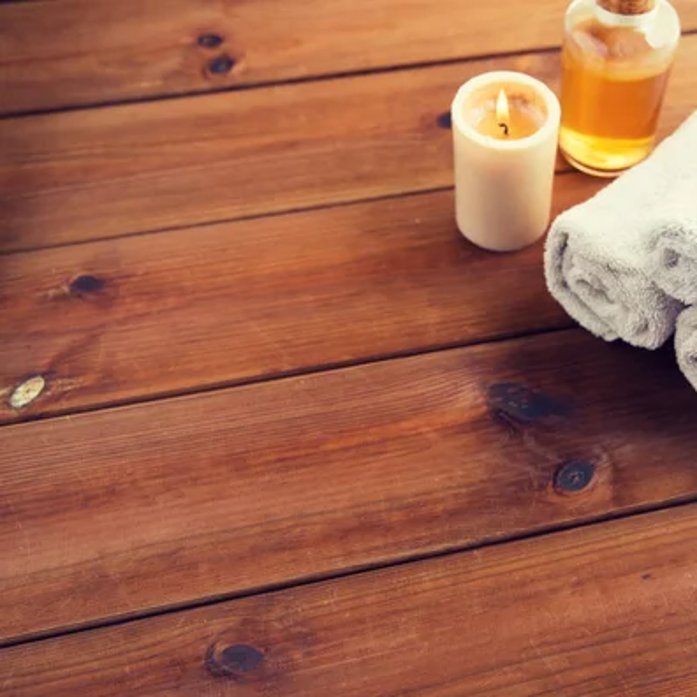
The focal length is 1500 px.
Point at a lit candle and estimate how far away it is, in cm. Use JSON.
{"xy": [504, 159], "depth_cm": 82.3}
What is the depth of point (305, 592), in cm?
76.2
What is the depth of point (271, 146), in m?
0.93
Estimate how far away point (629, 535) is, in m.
0.79
